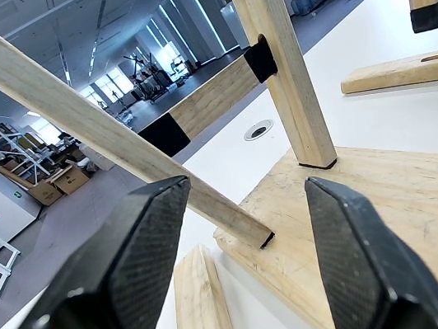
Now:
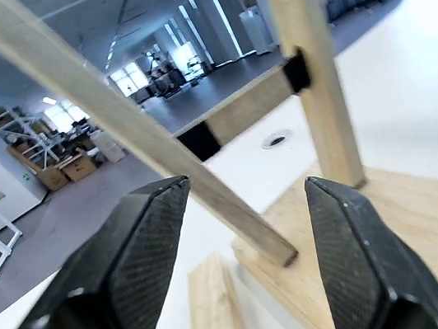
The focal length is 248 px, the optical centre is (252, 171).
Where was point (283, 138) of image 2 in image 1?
[264, 129]
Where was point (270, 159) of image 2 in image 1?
[252, 150]
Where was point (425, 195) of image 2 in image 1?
[389, 167]
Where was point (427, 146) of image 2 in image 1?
[397, 122]
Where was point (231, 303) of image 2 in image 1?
[214, 290]
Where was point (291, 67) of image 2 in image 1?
[253, 55]
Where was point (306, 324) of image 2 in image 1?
[283, 299]
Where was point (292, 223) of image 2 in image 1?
[270, 208]
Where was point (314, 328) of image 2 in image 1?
[289, 302]
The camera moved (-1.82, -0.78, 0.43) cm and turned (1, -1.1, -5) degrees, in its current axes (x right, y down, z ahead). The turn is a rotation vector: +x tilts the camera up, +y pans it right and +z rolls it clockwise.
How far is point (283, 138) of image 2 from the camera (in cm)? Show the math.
In image 1: (264, 129)
Lens distortion: small
Without the rotation = (264, 129) rotated by (-1, 1.1, 5) degrees = (272, 135)
Shift in x = 272 - 283 = -11 px
Pixels from centre = 272 - 252 = 20 px
Depth = (focal length * move right - pixels from centre * move ahead) / shift = (248 * (-1.82) - 20 * 0.43) / (-11) = (-451.36 - 8.6) / (-11) = -459.96 / (-11) = 41.8 cm
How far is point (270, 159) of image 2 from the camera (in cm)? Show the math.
In image 1: (252, 150)
Lens distortion: small
Without the rotation = (252, 150) rotated by (-1, 1.1, 5) degrees = (258, 155)
Shift in x = 258 - 270 = -12 px
Pixels from centre = 258 - 252 = 6 px
Depth = (focal length * move right - pixels from centre * move ahead) / shift = (248 * (-1.82) - 6 * 0.43) / (-12) = (-451.36 - 2.58) / (-12) = -453.94 / (-12) = 37.8 cm
